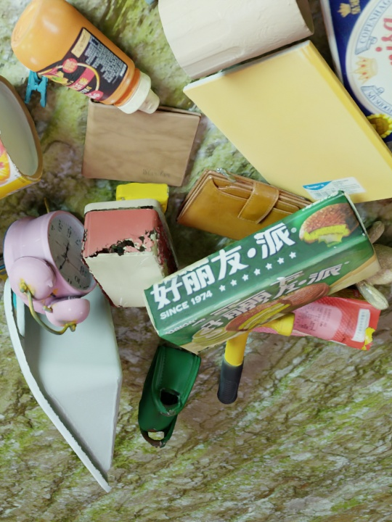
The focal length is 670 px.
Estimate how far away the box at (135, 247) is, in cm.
76.0
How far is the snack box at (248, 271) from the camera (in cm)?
72.8
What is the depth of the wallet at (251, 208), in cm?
73.4
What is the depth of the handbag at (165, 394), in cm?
98.0
